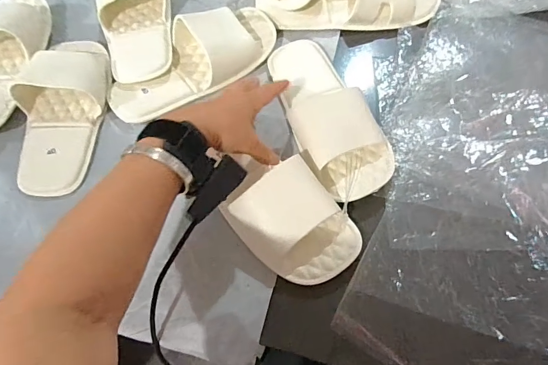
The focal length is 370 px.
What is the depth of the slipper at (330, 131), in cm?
47.8
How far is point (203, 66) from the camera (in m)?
0.47
